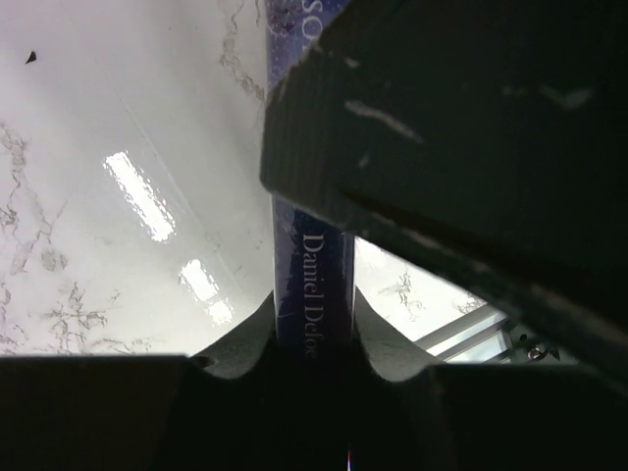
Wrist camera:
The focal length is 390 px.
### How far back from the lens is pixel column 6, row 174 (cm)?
About 19.3 centimetres.

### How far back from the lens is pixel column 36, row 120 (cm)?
About 18.8 centimetres.

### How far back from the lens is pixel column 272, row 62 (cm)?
About 6.8 centimetres.

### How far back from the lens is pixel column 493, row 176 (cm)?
About 2.8 centimetres.

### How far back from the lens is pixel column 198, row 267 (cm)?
About 23.1 centimetres.

